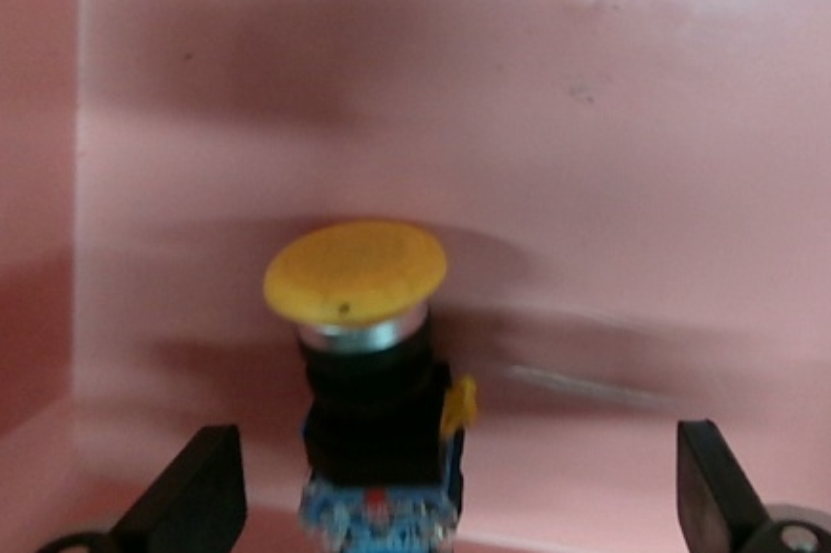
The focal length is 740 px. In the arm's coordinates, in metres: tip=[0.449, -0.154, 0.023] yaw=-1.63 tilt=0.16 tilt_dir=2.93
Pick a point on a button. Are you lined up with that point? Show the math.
Button: pixel (364, 383)
Going straight down, the gripper lands at: (468, 407)
Error right in the image ~ -0.021 m
Error up in the image ~ 0.016 m
Image right, in the arm's axes = (cos(yaw), sin(yaw)) = (cos(-1.63), sin(-1.63)) = (-0.059, -0.998)
Image up, in the arm's axes = (-sin(yaw), cos(yaw)) = (0.998, -0.059)
Move = error right * image right + error up * image up = -0.021 * (-0.059, -0.998) + 0.016 * (0.998, -0.059) = (0.017, 0.020) m
Goal = tip + move = (0.449, -0.154) + (0.017, 0.020) = (0.466, -0.134) m
Length of the move = sqrt(0.017**2 + 0.020**2) = 0.026 m
Lined up (within 0.02 m)? 0.026 >= 0.02, so no
